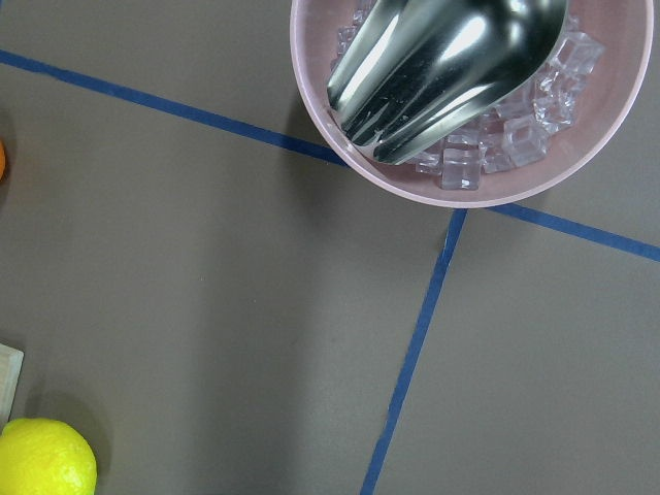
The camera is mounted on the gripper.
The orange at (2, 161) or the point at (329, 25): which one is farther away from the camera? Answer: The orange at (2, 161).
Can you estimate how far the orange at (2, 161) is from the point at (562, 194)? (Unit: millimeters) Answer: 435 mm.
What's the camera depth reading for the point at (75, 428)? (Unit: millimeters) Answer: 400 mm.
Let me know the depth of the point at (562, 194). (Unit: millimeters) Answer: 359 mm.
